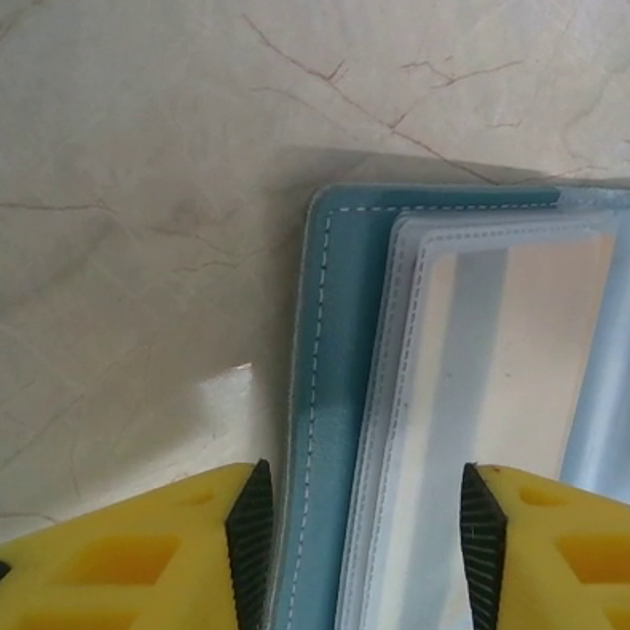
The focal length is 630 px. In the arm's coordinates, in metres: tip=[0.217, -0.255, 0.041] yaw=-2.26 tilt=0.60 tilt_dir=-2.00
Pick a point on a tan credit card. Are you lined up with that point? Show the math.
Tan credit card: pixel (551, 330)
Where the gripper would land if lowered vertically: (310, 441)
Gap right in the picture ~ 0.050 m
Gap up in the picture ~ 0.010 m
Picture right, in the arm's axes = (cos(yaw), sin(yaw)) = (cos(-2.26), sin(-2.26)) = (-0.636, -0.772)
Picture up, in the arm's axes = (-sin(yaw), cos(yaw)) = (0.772, -0.636)
Move = gap right * picture right + gap up * picture up = 0.050 * (-0.636, -0.772) + 0.010 * (0.772, -0.636) = (-0.024, -0.045) m
Target = tip + move = (0.217, -0.255) + (-0.024, -0.045) = (0.193, -0.300) m
Distance to move = sqrt((-0.024)**2 + (-0.045)**2) = 0.051 m
Lined up (within 0.02 m)? 0.051 >= 0.02, so no
